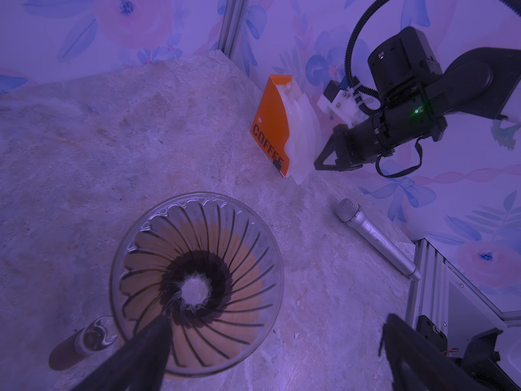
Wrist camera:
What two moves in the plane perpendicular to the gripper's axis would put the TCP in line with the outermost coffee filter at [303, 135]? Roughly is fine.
right: 53mm / up: 5mm
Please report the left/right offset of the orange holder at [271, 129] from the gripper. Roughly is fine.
left: 6mm
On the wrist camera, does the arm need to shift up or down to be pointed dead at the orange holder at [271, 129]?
up
